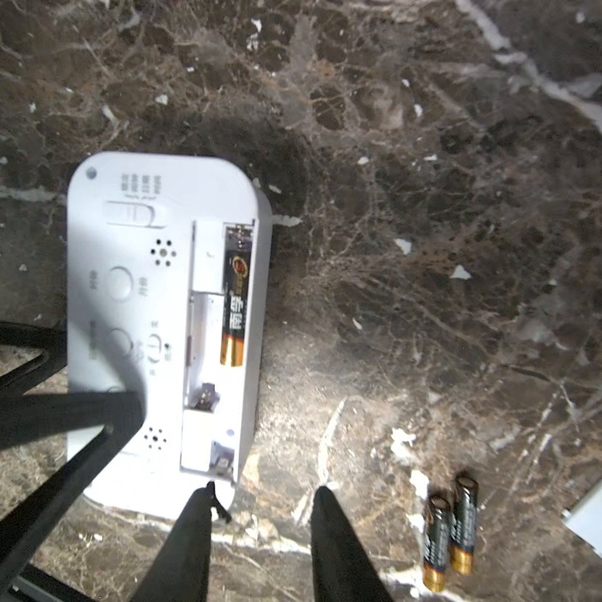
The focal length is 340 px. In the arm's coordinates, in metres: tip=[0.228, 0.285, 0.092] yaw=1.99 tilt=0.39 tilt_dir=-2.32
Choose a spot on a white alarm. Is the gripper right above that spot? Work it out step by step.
White alarm: pixel (146, 322)
Where the gripper would land: (285, 396)
Gap right in the image ≈ -0.050 m
Gap up in the image ≈ 0.041 m
Image right, in the arm's axes = (cos(yaw), sin(yaw)) = (cos(1.99), sin(1.99)) = (-0.407, 0.913)
Image up, in the arm's axes = (-sin(yaw), cos(yaw)) = (-0.913, -0.407)
Move = gap right × image right + gap up × image up = -0.050 × (-0.407, 0.913) + 0.041 × (-0.913, -0.407) = (-0.017, -0.062) m
Target = tip + move = (0.228, 0.285) + (-0.017, -0.062) = (0.211, 0.223) m
Length of the move = √((-0.017)² + (-0.062)²) = 0.064 m
Lined up (within 0.02 m)? 0.064 ≥ 0.02, so no
